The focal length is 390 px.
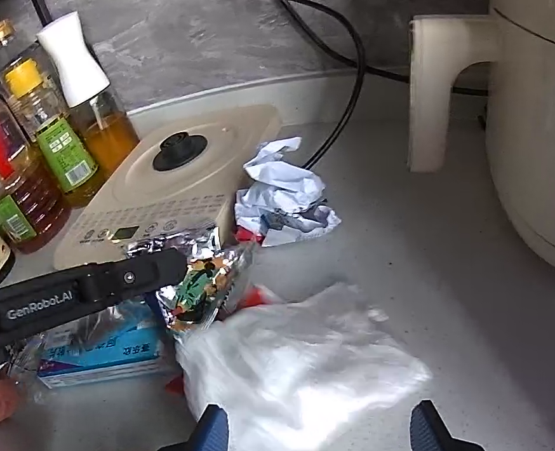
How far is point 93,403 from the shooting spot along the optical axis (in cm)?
21.1

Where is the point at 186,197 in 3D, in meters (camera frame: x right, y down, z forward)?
(-0.071, -0.023, 0.300)

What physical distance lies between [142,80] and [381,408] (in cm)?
43.0

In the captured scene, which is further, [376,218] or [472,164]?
[472,164]

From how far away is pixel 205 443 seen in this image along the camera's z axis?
0.292 ft

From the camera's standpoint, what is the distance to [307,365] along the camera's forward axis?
6.24 inches

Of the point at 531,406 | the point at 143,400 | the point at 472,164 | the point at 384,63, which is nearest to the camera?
the point at 531,406

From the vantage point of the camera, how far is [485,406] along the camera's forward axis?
14.8 cm

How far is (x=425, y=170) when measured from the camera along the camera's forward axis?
0.254 meters

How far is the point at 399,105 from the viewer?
35.9cm

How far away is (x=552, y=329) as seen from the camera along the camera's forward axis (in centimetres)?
16.5

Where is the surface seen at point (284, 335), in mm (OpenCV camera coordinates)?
(3, 48, 167)

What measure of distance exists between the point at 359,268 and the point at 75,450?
0.697 feet

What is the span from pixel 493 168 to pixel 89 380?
30.3 centimetres

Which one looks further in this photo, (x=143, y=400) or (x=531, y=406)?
(x=143, y=400)

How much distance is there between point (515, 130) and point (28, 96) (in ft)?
1.414

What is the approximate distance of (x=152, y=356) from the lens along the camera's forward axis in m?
0.200

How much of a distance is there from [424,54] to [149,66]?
1.071 feet

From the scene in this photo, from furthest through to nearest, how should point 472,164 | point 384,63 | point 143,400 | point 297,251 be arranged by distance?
1. point 384,63
2. point 472,164
3. point 297,251
4. point 143,400

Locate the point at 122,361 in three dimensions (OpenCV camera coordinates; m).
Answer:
(-0.092, 0.074, 0.203)

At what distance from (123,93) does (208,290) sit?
1.174 feet

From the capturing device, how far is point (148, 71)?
419mm

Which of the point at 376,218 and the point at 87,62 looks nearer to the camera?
the point at 376,218
